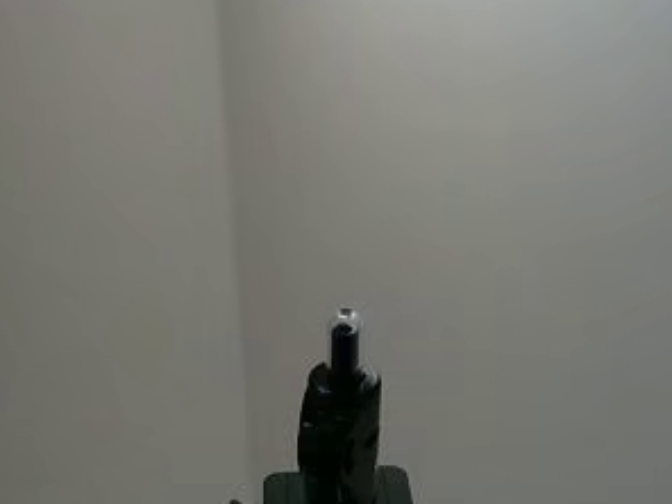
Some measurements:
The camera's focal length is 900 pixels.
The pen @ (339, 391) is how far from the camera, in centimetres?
I'd say 13.0 centimetres.
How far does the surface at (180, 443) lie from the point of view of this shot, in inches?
34.5 inches or so.
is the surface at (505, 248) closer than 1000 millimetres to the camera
Yes.
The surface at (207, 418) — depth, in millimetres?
Approximately 903 millimetres.
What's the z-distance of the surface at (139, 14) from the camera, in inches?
I'd say 34.2 inches.
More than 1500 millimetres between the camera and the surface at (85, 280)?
No.
